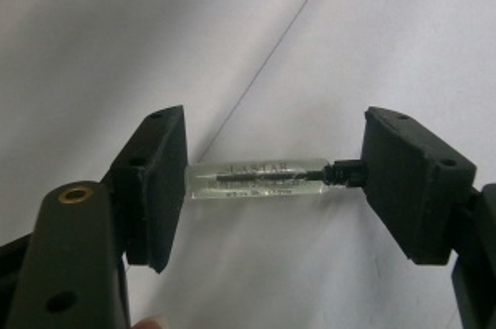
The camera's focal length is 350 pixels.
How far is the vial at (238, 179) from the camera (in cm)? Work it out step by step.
Physical size: about 3.9 cm
Opposite edges: (185, 182), (324, 175)
Size in the image = sqrt((324 - 185)^2 + (182 - 175)^2) = 139 px
Depth = focal length * physical size / size in the image = 350 * 3.9 / 139 = 9.8 cm
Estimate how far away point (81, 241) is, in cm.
6.2
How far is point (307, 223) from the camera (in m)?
0.113
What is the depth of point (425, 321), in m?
0.107
